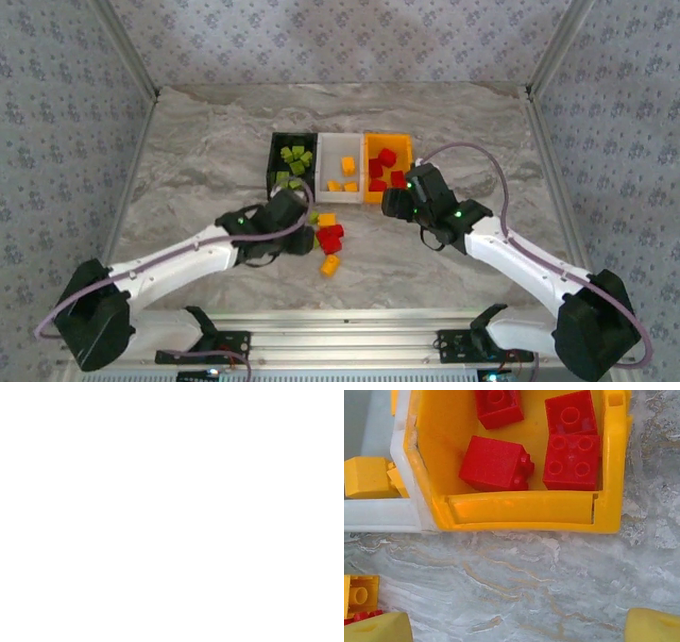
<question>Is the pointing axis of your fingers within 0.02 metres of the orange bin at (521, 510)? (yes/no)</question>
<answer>yes</answer>
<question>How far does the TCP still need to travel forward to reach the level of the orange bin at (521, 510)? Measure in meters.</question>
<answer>0.100 metres</answer>
